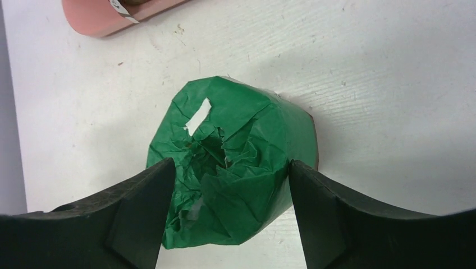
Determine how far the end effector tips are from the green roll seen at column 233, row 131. 2.0 centimetres away.
